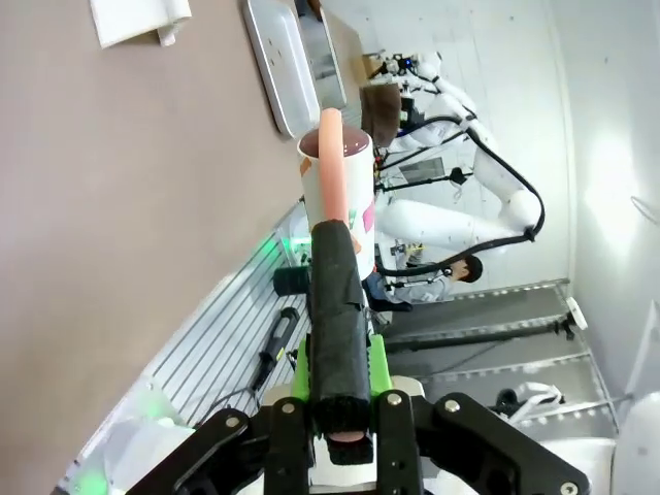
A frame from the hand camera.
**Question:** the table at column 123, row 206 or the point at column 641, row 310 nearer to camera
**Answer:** the table at column 123, row 206

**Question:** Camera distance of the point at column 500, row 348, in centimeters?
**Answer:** 352.6 cm

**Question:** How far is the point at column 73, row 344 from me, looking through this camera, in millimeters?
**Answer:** 276 mm

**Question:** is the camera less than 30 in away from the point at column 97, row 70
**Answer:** yes

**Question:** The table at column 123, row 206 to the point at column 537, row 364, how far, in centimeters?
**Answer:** 368.1 cm

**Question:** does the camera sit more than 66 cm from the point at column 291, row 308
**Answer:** yes

